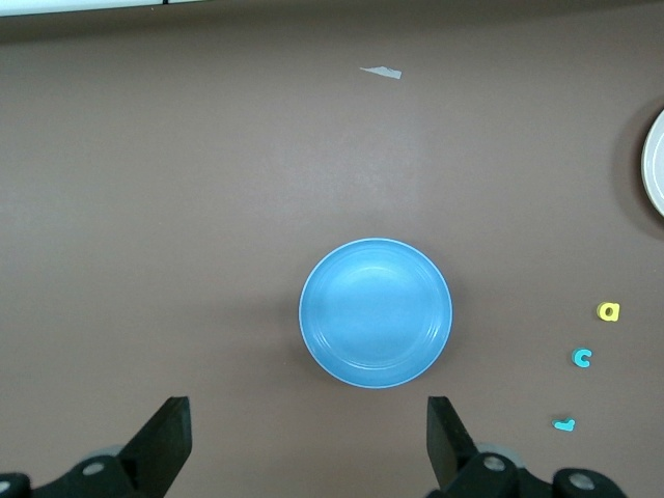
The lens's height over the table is 54.3 cm.
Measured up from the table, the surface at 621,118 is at 0.0 cm.
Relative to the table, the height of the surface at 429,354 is 2.0 cm.
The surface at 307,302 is 2.0 cm above the table.
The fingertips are 38.3 cm off the table.
